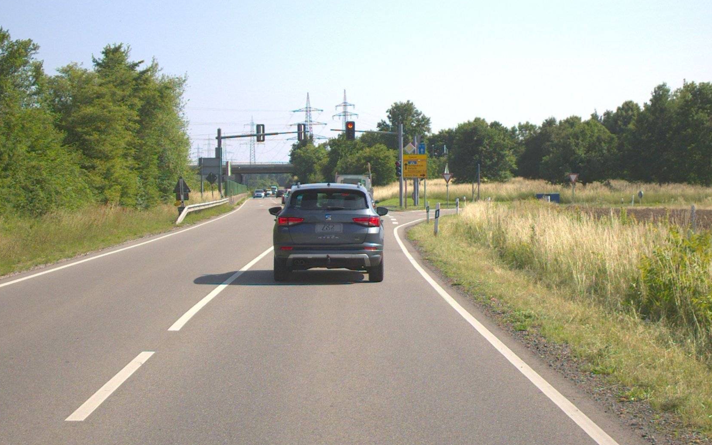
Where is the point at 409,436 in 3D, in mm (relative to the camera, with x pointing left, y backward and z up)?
(-327, -9061, -1308)

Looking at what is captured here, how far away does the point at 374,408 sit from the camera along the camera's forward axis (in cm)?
1025

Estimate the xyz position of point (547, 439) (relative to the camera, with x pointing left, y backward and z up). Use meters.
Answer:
(-1.16, -8.95, -1.31)

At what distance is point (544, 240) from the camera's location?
95.4 feet

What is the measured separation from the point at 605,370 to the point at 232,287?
1050 centimetres

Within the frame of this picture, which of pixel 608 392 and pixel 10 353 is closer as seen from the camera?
pixel 608 392

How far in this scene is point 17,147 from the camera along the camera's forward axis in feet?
134

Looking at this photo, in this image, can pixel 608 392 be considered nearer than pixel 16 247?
Yes

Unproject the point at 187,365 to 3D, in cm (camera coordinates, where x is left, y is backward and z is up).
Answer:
(143, -1247, -120)

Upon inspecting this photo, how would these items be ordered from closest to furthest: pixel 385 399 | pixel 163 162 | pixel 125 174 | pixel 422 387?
pixel 385 399
pixel 422 387
pixel 125 174
pixel 163 162

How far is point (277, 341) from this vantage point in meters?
14.7

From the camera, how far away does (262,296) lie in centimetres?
2033

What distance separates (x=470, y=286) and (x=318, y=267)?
2.44 meters

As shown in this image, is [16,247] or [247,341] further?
[16,247]

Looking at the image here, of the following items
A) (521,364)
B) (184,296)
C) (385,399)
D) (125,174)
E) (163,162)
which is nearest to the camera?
(385,399)

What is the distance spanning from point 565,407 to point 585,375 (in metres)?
1.83

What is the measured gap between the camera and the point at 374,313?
1789 cm

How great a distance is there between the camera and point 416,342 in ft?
47.6

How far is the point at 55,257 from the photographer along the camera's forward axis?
1177 inches

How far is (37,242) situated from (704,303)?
20.4 m

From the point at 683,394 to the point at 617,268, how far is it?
10870 millimetres

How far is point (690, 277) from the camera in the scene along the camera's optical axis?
56.5 feet

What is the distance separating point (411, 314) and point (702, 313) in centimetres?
340
